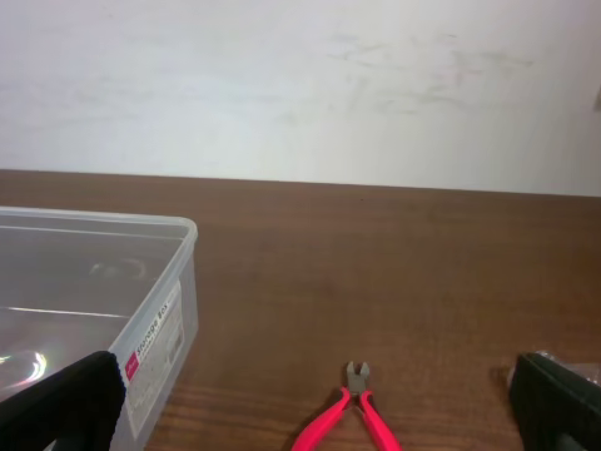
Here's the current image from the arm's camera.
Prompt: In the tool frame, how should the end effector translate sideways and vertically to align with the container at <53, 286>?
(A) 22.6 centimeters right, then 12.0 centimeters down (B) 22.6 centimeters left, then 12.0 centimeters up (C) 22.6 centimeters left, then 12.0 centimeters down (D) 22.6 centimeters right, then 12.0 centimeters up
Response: (C) 22.6 centimeters left, then 12.0 centimeters down

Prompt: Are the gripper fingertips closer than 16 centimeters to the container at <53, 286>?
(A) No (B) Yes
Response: (A) No

